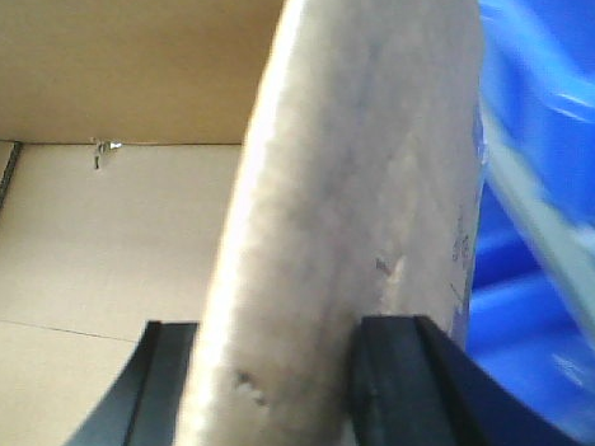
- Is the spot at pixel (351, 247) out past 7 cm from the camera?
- Yep
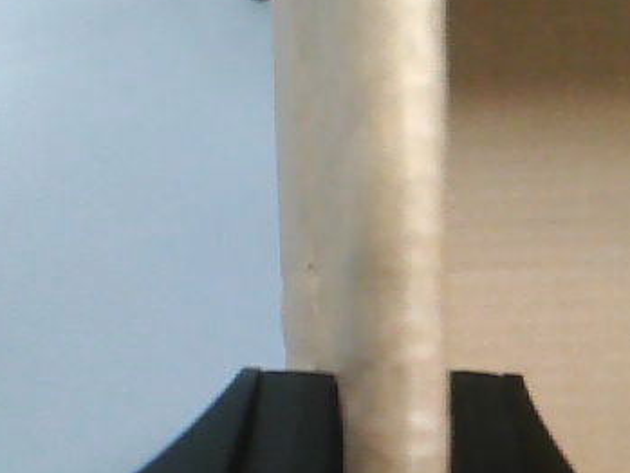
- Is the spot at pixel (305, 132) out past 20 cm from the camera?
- Nope
